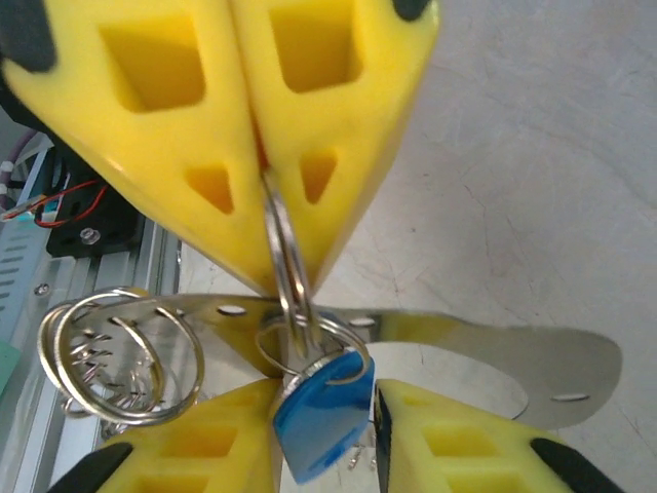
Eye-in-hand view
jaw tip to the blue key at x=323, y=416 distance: 0.008 m.
